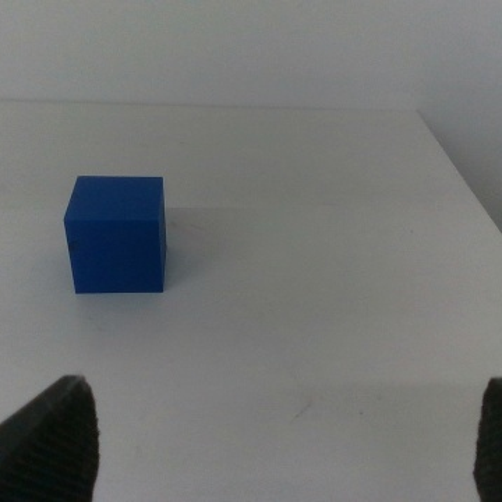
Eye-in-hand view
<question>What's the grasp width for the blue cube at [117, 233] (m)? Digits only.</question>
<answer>0.055</answer>
